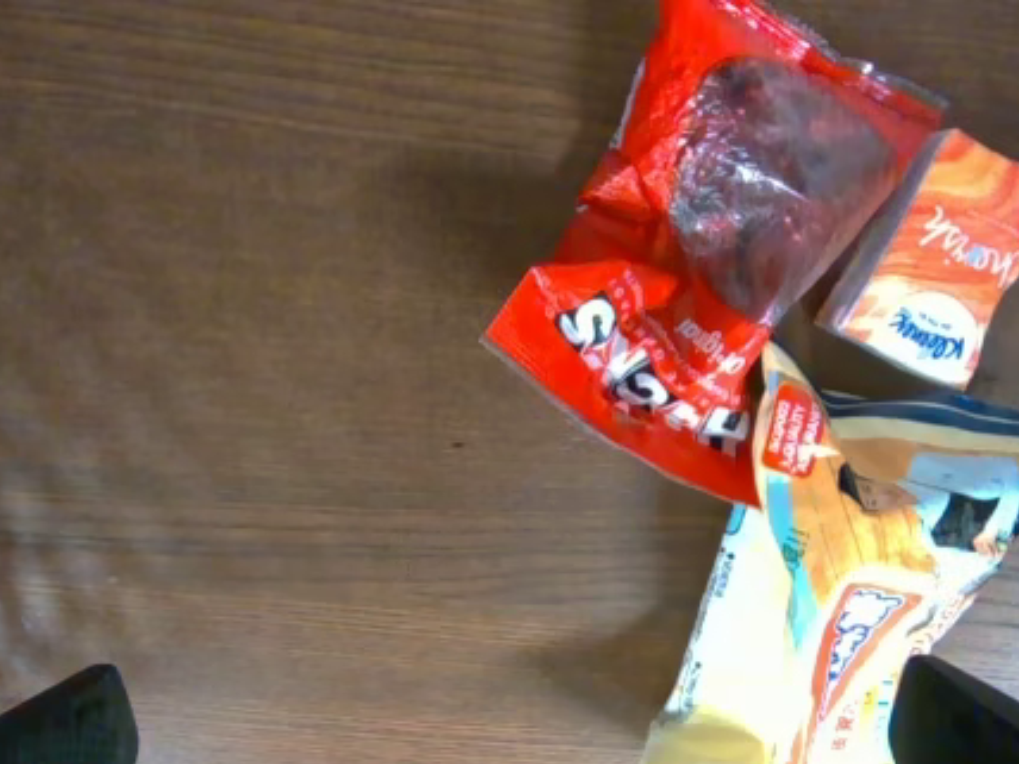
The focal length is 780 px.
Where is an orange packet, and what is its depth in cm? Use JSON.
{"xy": [953, 239], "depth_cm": 25.5}
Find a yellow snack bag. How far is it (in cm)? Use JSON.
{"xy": [905, 484], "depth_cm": 23.9}
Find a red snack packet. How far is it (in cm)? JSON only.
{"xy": [772, 134], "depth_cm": 24.1}
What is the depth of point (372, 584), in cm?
30.5
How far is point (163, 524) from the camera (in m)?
0.299
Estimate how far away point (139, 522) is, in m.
0.298
